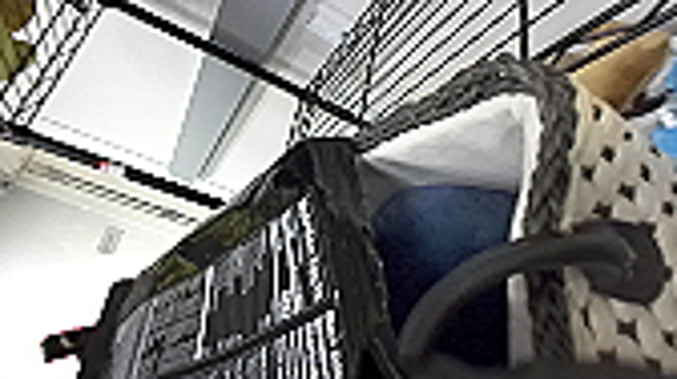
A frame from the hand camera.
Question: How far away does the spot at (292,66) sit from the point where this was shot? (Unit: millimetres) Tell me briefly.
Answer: The range from the camera to the spot at (292,66) is 658 millimetres.

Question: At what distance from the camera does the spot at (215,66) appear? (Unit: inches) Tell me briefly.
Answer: The z-distance from the camera to the spot at (215,66) is 28.0 inches.

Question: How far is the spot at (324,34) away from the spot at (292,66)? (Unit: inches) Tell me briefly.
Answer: distance from the spot at (324,34) to the spot at (292,66) is roughly 4.0 inches

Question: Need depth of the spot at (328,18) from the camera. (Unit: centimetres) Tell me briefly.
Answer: Relative to the camera, the spot at (328,18) sits at a depth of 55.3 centimetres.

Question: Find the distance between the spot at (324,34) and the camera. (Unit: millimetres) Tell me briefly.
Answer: In this image, the depth of the spot at (324,34) is roughly 581 millimetres.

